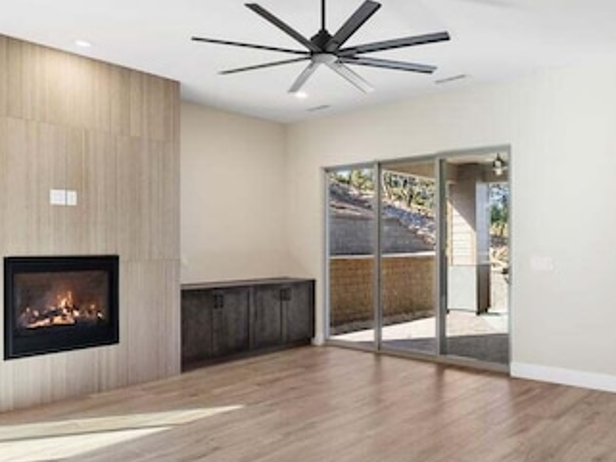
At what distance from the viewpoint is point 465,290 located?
6.05 meters

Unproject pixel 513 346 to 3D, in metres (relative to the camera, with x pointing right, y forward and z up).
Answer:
(2.08, 5.39, -1.17)

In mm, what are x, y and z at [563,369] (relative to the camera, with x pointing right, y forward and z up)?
(2448, 5079, -1325)

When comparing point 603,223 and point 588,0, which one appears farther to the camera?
point 603,223

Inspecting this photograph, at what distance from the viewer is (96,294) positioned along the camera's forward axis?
515 cm

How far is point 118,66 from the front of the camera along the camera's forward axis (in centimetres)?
534

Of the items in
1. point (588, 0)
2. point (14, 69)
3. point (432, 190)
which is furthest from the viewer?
point (432, 190)

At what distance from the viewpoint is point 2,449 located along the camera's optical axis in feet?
12.0

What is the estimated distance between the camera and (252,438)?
3746 mm

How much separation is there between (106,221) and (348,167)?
314 cm

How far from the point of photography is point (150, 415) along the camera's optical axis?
171 inches

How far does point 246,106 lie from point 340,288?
2614mm

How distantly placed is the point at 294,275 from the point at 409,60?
3.47 metres

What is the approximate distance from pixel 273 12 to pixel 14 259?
113 inches

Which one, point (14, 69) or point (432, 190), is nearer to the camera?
point (14, 69)

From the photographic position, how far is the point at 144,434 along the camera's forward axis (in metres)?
3.89

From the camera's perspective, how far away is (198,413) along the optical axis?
4356mm

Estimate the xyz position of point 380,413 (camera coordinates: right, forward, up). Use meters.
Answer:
(0.58, 4.26, -1.44)

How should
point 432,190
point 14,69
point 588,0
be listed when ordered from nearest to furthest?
point 588,0, point 14,69, point 432,190

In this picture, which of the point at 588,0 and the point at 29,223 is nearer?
the point at 588,0

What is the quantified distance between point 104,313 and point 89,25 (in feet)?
8.17

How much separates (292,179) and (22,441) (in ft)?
15.5

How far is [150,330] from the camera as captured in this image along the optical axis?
5.47 m
